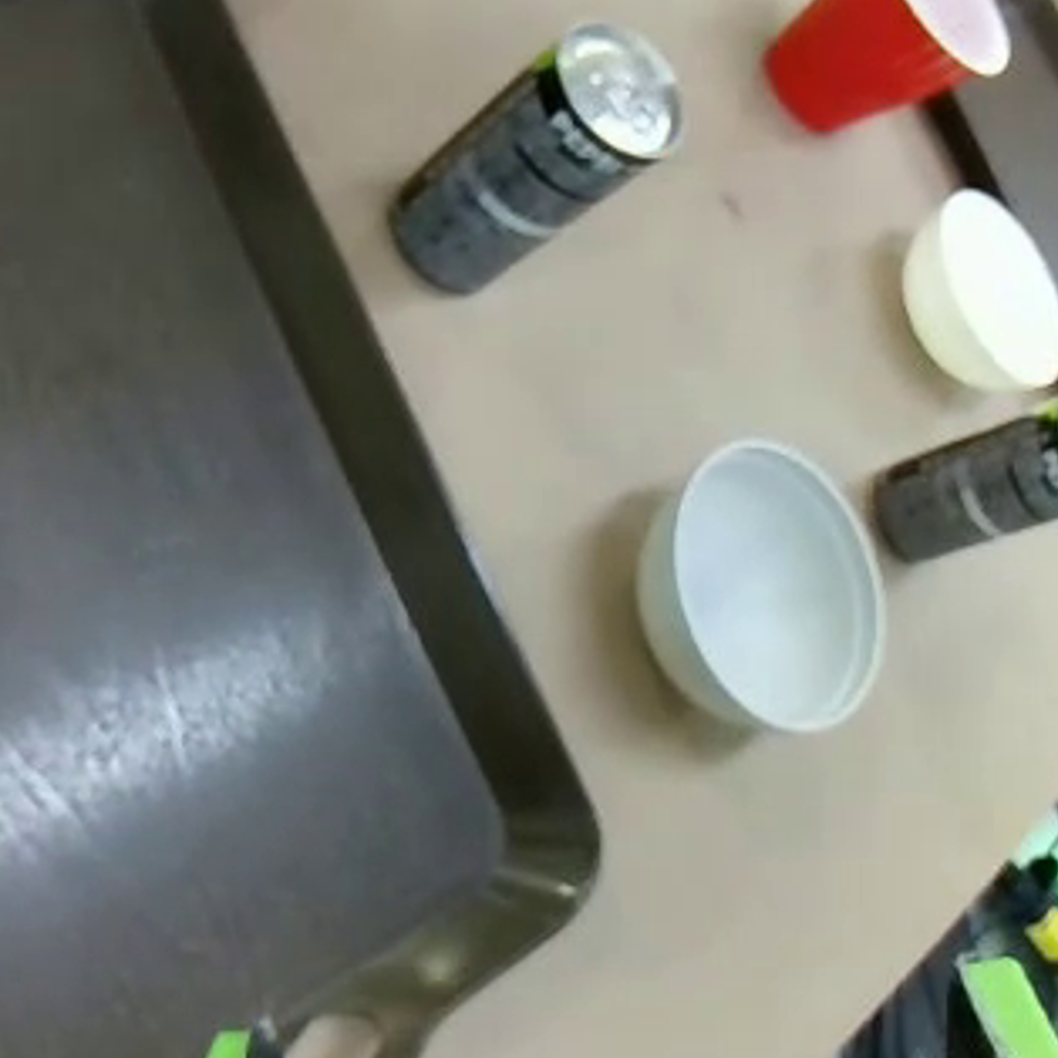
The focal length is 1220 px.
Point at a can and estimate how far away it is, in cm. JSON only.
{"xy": [587, 112], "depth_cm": 35.7}
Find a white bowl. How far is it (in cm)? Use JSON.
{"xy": [759, 587], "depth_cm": 50.5}
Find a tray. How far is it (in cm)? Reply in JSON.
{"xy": [28, 702], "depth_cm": 31.8}
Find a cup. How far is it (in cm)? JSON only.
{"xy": [904, 28], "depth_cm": 54.6}
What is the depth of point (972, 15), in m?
0.583
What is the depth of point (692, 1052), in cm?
43.1
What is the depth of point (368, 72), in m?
0.457
